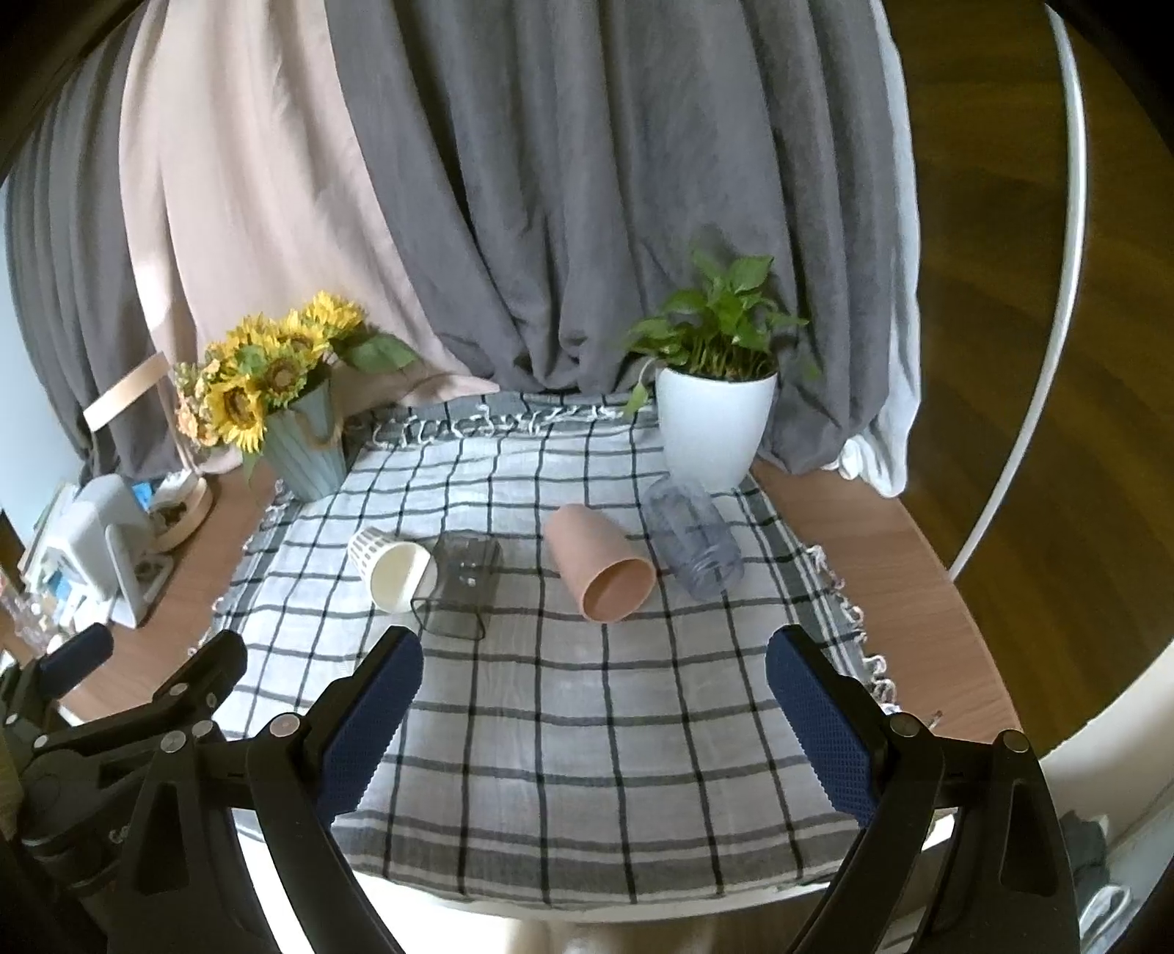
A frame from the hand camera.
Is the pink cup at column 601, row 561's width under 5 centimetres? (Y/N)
N.
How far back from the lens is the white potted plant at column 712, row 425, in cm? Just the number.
46
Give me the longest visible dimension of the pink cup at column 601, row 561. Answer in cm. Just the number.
13
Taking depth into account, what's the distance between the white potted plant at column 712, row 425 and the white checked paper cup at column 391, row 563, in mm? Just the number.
354
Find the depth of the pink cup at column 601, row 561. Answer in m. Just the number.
0.36
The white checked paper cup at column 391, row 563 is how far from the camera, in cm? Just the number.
39
